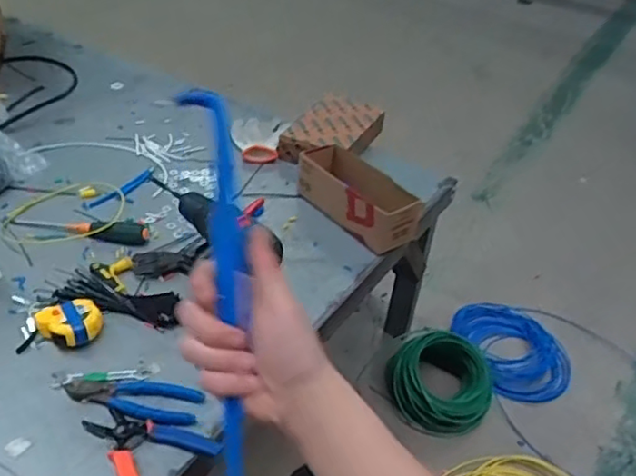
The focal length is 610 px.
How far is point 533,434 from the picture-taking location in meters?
1.349

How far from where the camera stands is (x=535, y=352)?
1574 mm

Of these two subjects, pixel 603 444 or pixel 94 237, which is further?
pixel 603 444

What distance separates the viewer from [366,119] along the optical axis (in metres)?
1.326

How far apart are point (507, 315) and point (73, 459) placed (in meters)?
1.225

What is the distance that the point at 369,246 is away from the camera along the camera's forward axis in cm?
103.5

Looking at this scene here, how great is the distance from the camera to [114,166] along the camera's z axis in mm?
1202

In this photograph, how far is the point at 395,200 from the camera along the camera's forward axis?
112.6 centimetres

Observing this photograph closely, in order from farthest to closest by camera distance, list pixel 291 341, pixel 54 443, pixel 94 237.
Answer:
pixel 94 237 > pixel 54 443 > pixel 291 341

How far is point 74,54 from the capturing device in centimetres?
166.7

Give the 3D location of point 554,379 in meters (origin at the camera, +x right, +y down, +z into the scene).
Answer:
(0.583, 0.348, 1.498)

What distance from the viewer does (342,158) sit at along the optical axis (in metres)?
1.174

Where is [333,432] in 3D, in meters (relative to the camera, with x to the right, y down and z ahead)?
(0.012, 0.141, 0.440)

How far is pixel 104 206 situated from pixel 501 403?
96.0cm

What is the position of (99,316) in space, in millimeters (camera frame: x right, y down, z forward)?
(-296, 107, 824)

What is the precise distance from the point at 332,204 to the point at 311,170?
0.076 metres

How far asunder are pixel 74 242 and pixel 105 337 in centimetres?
23.6

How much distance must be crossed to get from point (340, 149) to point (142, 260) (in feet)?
1.439

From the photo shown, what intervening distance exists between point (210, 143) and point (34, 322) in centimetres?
54.0

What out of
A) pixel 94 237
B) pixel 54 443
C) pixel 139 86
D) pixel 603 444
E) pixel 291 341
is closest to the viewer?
pixel 291 341

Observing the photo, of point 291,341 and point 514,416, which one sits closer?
point 291,341

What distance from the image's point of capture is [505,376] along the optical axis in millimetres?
1425
